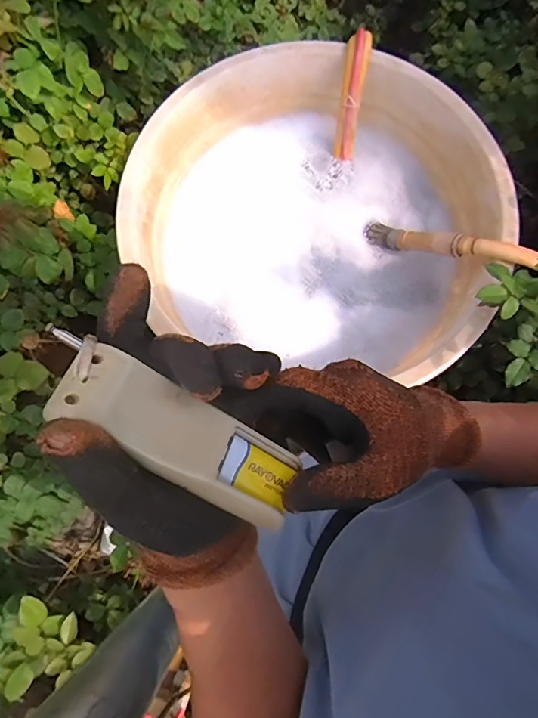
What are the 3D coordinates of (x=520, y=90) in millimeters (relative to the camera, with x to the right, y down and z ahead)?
(581, -621, 1101)

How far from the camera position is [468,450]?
302mm

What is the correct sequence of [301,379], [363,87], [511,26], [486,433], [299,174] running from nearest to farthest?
1. [301,379]
2. [486,433]
3. [363,87]
4. [299,174]
5. [511,26]

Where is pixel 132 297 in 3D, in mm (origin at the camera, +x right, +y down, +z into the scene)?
(-67, -30, 233)

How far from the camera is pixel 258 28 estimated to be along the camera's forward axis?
1.485 metres

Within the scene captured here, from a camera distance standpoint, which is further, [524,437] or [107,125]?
[107,125]

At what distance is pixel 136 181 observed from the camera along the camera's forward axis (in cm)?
95.2

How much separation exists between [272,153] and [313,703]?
108.2 cm

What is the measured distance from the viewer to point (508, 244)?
85.9cm

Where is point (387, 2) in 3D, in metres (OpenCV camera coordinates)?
(0.400, -1.204, 1.608)

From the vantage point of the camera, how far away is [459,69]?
4.325ft

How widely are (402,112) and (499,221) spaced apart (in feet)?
1.098

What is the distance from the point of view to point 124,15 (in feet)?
2.825

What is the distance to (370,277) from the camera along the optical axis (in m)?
1.045

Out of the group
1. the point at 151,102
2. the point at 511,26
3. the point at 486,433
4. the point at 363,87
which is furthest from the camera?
the point at 511,26

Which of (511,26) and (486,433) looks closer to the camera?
(486,433)

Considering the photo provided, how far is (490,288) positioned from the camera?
62.9 centimetres

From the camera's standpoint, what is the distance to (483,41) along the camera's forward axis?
134.3cm

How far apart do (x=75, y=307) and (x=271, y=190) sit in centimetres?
54.0

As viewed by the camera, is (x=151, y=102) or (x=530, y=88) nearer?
(x=530, y=88)

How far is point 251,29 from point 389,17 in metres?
0.498

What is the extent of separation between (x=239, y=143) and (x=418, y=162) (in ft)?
1.362

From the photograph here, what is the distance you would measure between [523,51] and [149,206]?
1.175 m
